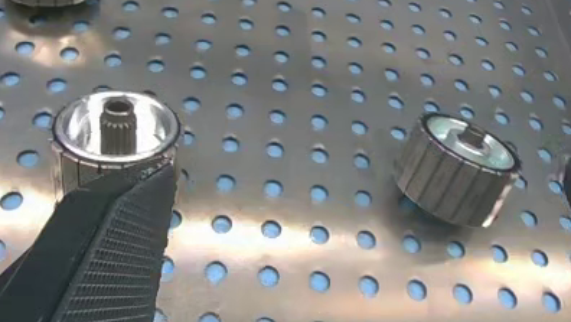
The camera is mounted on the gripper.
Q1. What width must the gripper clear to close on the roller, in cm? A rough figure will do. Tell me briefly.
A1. The roller: about 3 cm.

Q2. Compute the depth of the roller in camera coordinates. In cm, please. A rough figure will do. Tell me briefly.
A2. Its depth is about 17 cm.

